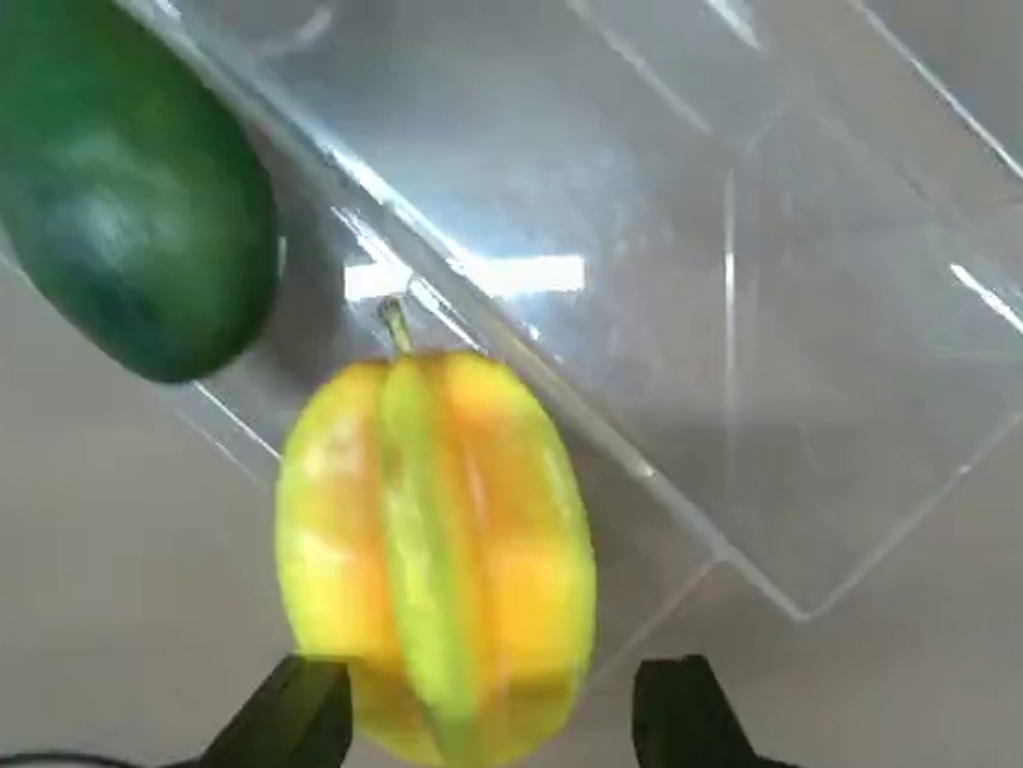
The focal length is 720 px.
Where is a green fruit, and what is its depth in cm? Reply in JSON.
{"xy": [124, 176], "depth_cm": 14.6}
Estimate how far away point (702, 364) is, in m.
0.231
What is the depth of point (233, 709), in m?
0.249
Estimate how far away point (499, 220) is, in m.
0.225
